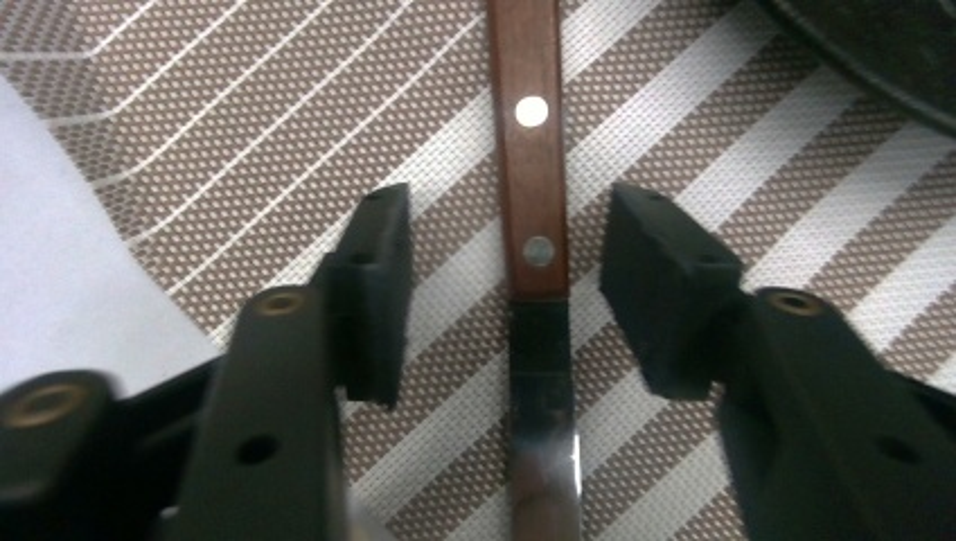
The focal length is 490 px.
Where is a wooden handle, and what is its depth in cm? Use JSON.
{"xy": [540, 271], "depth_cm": 9.9}
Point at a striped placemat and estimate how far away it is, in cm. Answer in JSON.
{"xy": [233, 109], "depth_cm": 10.6}
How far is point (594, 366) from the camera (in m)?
0.11
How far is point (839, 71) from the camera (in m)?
0.08
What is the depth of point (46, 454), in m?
0.05
